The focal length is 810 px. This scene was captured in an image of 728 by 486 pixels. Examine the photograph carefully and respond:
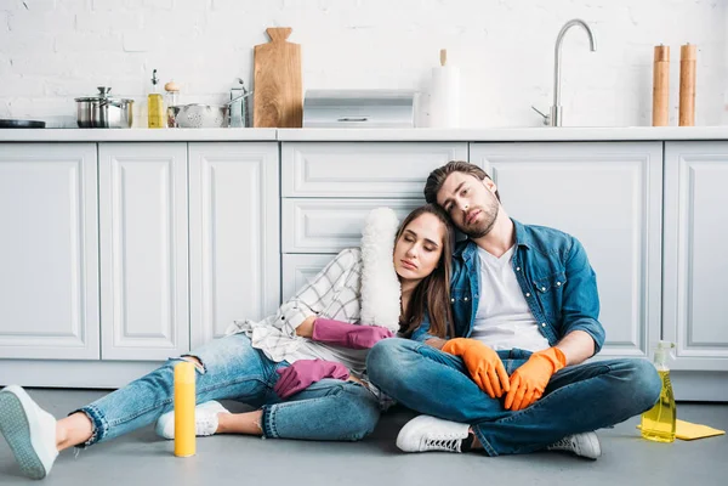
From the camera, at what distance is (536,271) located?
2.31m

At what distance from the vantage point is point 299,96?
124 inches

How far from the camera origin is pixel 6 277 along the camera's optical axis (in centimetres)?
273

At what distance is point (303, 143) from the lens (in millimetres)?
2641

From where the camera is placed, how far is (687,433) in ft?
7.30

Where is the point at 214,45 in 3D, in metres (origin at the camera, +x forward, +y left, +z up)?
(3.20, 0.59, 0.78)

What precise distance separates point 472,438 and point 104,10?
2.27 metres

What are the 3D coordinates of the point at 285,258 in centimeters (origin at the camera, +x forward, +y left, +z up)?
(266, 26, -5)

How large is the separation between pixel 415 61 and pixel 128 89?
3.79ft

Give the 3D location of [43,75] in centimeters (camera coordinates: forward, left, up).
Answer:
(326, 130, 67)

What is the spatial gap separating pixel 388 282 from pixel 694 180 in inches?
41.2

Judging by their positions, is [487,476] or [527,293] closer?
[487,476]

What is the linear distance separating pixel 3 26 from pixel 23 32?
9 centimetres

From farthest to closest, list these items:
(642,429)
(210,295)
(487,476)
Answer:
(210,295) > (642,429) > (487,476)

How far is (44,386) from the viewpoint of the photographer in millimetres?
2781

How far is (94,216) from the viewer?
8.89ft

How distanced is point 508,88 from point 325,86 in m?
0.72

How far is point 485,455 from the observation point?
203cm

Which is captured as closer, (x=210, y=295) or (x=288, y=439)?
(x=288, y=439)

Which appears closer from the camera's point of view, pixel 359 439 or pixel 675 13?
pixel 359 439

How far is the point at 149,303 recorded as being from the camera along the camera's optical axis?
8.85 ft

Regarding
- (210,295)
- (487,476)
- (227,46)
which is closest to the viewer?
(487,476)

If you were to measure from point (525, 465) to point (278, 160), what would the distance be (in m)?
1.26
